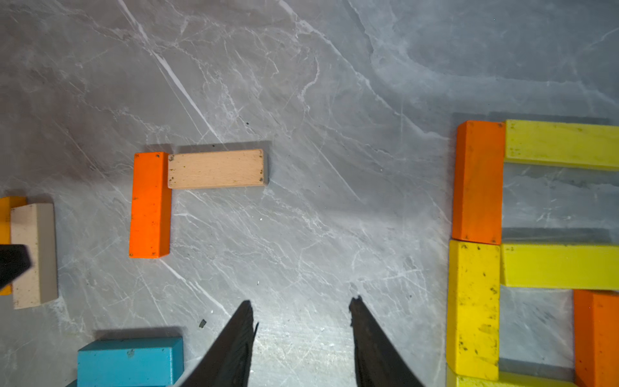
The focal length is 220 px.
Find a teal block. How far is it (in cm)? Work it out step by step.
Pixel: (136, 362)
Opposite edges: (77, 364), (183, 361)
Size in pixels = √((183 - 77)² + (364 - 361)²) = 106 px
True size ≈ 9.3 cm
Depth = focal length · true size / size in pixels = 220 · 9.3 / 106 = 19.3 cm
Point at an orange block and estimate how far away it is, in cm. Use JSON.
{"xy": [151, 203], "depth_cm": 19.5}
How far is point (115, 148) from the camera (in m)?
0.22
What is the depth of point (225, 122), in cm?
21.0
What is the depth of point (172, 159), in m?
0.20
